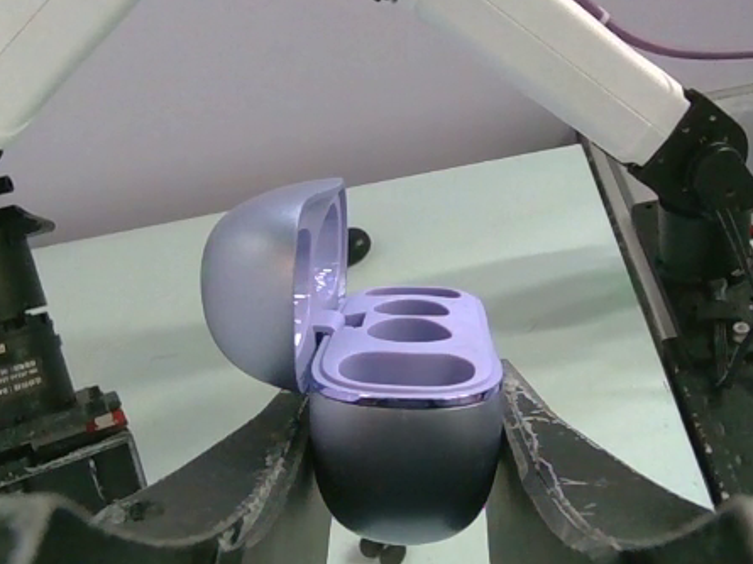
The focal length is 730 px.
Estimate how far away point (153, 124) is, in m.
0.810
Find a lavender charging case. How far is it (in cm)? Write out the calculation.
Pixel: (384, 351)
Edge pixels: (262, 196), (478, 514)
Size in the image = √((478 - 262)² + (514 - 196)²) = 384 px
Real size ≈ 5.5 cm
Distance = focal length · real size / size in the image = 730 · 5.5 / 384 = 10.5 cm
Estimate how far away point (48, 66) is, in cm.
33.6
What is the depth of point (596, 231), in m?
0.625
